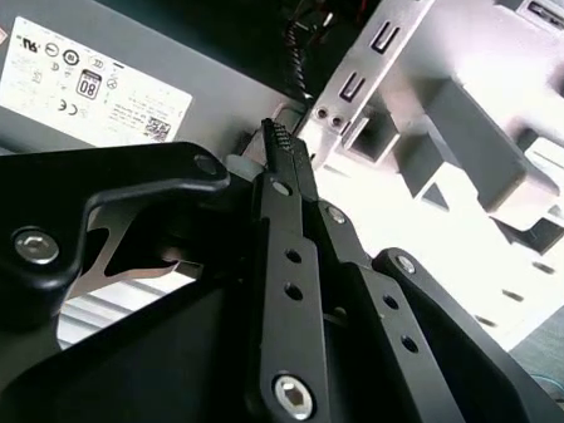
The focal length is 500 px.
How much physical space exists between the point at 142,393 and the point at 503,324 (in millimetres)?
526

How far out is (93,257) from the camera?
9.4 centimetres

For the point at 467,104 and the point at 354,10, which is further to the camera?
the point at 467,104

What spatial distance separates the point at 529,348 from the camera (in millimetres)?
1779

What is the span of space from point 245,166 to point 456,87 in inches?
10.52

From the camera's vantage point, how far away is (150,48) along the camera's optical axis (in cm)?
19.6

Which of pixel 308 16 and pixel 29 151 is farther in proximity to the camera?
pixel 308 16

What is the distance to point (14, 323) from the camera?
70mm

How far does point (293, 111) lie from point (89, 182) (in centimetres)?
13.5

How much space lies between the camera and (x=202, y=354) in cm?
7.6

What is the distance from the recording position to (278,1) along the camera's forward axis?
321 mm

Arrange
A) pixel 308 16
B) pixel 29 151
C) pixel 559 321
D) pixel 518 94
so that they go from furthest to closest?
pixel 559 321
pixel 518 94
pixel 308 16
pixel 29 151

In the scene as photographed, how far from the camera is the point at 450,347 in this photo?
105 millimetres

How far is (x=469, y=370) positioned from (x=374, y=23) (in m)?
0.127

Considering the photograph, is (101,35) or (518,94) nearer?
(101,35)

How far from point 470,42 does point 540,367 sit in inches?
71.16

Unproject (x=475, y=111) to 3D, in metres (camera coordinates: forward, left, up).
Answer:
(0.325, -0.123, 0.065)

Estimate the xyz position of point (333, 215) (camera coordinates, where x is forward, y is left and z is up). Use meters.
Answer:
(0.128, -0.013, -0.001)

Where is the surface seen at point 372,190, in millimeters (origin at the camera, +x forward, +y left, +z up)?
(426, -75, 18)

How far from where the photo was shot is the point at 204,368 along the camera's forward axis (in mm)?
74

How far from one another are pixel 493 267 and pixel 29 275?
1.555 feet

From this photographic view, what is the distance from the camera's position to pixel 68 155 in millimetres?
94

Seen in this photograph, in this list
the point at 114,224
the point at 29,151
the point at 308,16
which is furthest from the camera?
the point at 308,16
